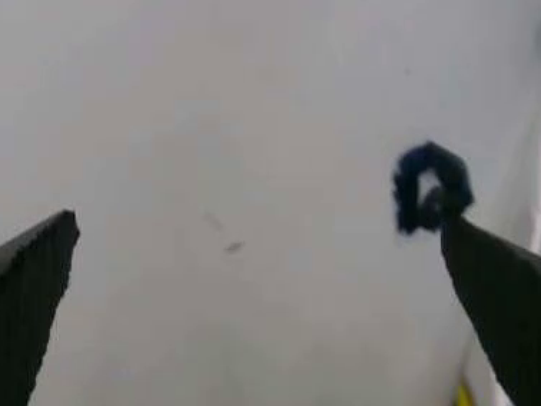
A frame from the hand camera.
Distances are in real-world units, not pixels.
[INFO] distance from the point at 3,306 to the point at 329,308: 11.3 in
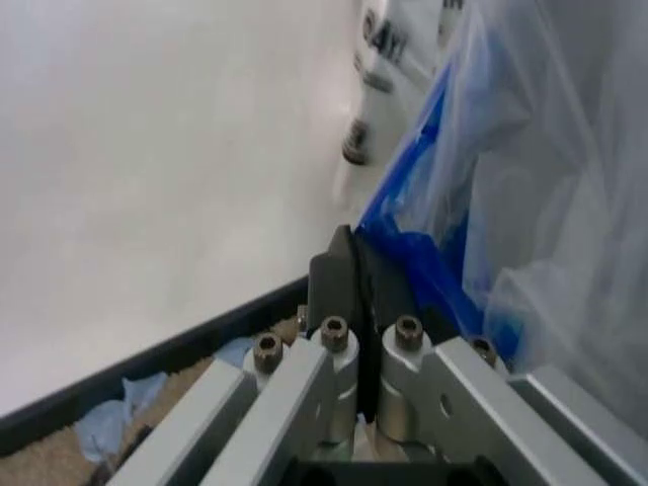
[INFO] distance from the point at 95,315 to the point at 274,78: 10.4 in
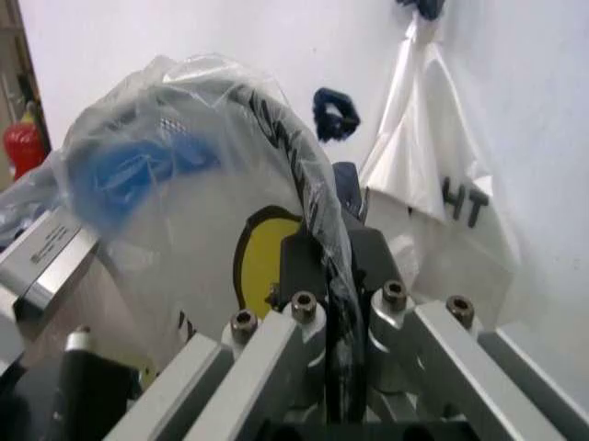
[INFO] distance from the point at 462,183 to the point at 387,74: 4.9 in
